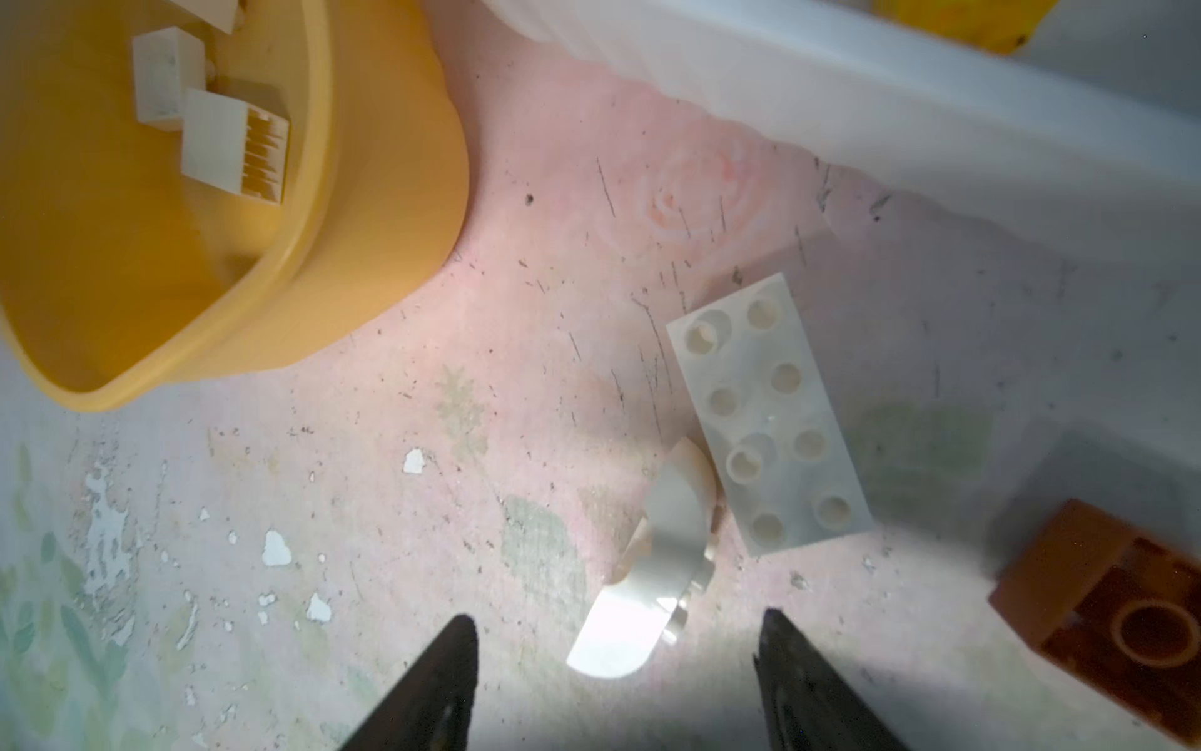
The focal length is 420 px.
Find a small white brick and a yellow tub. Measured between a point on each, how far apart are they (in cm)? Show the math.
Small white brick: pixel (169, 53), depth ~ 17.2 cm
Yellow tub: pixel (164, 280), depth ~ 17.4 cm
Difference in the image plane ~ 8.5 cm
Depth difference = 17.4 - 17.2 = 0.2 cm
Straight-line distance = sqrt(difference in the image plane**2 + depth difference**2) = sqrt(8.5**2 + 0.2**2) = 8.5 cm
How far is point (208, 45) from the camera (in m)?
0.182
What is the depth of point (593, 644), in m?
0.116
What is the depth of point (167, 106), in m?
0.177
